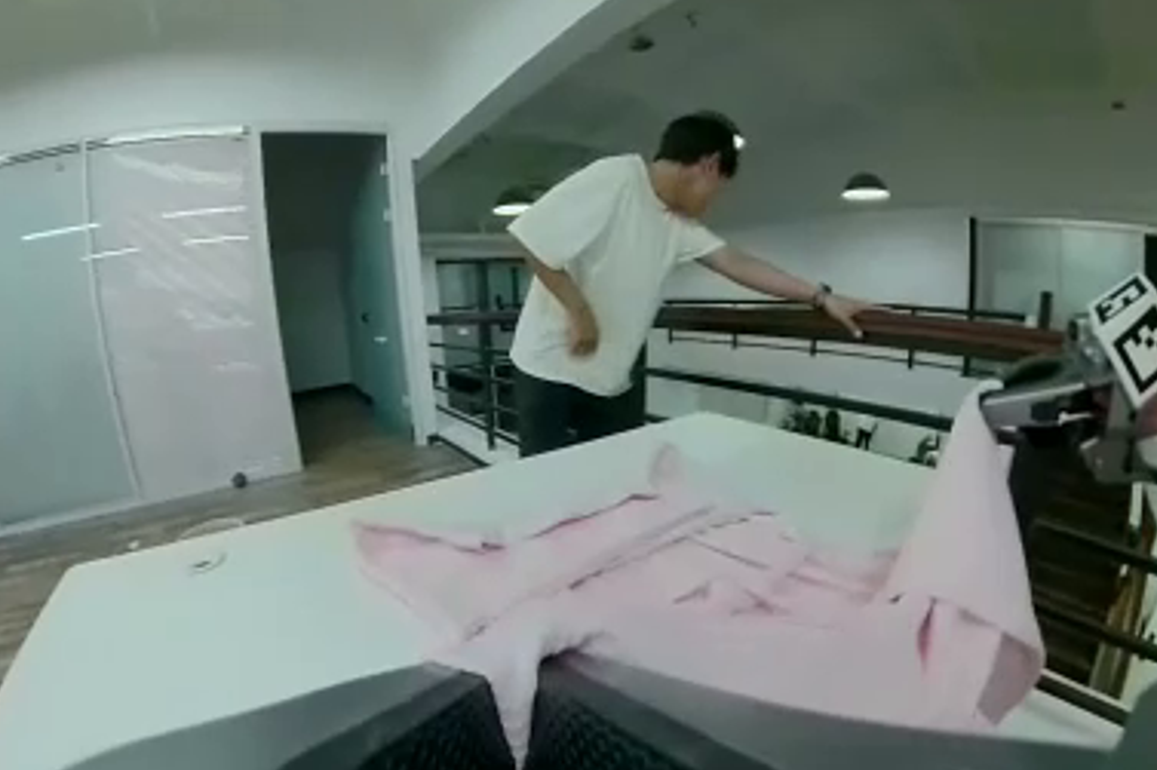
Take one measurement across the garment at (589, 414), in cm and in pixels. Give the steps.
True size ~ 39.0 cm
Edges: (517, 414), (642, 414)
Size in pixels = 642 - 517 = 125 px
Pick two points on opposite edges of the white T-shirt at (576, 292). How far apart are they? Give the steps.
True size ~ 59.8 cm
Edges: (524, 371), (649, 185)
Size in pixels = sqrt((649 - 524)**2 + (371 - 185)**2) = 224 px
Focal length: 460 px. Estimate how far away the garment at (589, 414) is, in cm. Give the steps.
Depth = focal length * true size / size in pixels = 460 * 39.0 / 125 = 143.5 cm
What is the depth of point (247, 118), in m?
2.296
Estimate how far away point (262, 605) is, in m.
0.403
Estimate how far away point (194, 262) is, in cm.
243.2
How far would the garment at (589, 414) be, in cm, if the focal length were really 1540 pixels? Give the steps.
Depth = focal length * true size / size in pixels = 1540 * 39.0 / 125 = 480.5 cm
